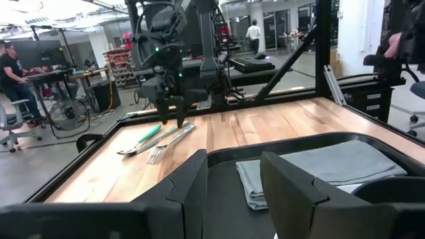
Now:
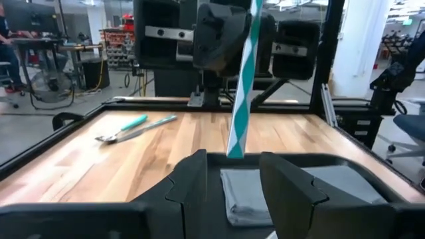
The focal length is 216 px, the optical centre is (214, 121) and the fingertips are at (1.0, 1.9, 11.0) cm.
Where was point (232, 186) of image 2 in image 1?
[248, 176]
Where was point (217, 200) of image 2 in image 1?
[235, 189]
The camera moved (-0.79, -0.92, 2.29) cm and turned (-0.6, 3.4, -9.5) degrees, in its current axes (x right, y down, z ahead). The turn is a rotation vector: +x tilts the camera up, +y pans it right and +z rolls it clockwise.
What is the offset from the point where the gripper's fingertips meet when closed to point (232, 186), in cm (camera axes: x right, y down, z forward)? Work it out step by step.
In image 1: (248, 176)
Lens distortion: small
With the camera's turn undone = (248, 176) rotated by (0.6, -3.4, 9.5) degrees = (226, 177)
Shift in y = 177 − 186 = -9 px, too small to triangulate
Estimated depth ≈ 36.0 cm
Right of the camera ≈ 3.0 cm
Down from the camera ≈ 11.0 cm
From the fingertips = (right, down, depth) − fingertips = (3.0, 11.0, 36.0) − (1.0, 1.9, 11.0) = (2.0, 9.1, 25.0) cm
Between the fingers? no
